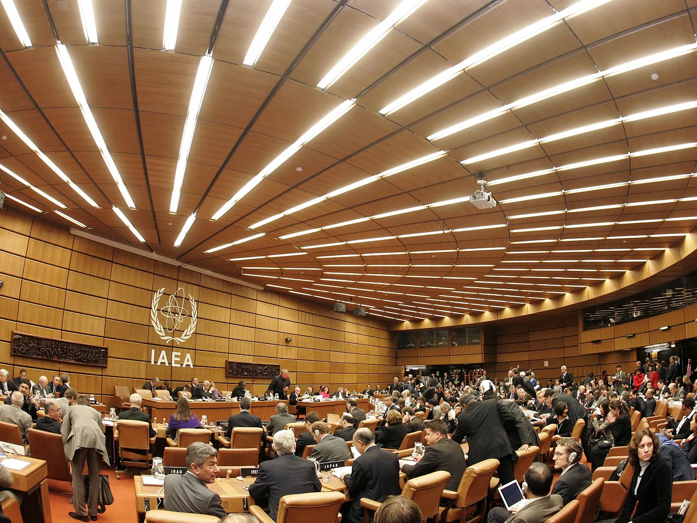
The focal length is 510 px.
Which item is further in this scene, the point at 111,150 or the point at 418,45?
the point at 111,150

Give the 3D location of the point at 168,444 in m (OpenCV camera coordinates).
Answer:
(-2.97, 3.03, 8.49)

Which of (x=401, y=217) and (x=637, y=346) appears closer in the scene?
(x=401, y=217)

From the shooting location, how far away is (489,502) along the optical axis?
589cm

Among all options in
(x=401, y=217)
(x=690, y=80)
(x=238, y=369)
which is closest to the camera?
(x=690, y=80)

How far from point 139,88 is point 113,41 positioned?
3.08ft

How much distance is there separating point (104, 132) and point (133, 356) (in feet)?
30.3

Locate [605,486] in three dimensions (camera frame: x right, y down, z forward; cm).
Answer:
(244, 214, 483)

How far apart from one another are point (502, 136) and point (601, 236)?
666 centimetres

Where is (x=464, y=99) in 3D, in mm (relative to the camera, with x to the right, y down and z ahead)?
(1493, -2080, 6550)

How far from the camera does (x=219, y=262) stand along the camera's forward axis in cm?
1702

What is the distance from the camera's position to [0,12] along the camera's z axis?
5211 millimetres

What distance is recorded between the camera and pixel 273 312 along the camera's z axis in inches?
852

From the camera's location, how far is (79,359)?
44.2 ft

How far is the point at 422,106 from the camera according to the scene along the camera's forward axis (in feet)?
21.9

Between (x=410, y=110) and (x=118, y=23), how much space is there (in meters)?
3.54

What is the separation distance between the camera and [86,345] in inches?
541

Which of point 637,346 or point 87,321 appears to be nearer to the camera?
point 87,321

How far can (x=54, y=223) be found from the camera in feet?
43.5

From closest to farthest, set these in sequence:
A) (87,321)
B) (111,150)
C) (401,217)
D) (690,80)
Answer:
(690,80), (111,150), (401,217), (87,321)

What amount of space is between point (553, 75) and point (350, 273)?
1186 centimetres

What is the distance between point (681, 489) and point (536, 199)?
253 inches

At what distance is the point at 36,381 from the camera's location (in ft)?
40.3
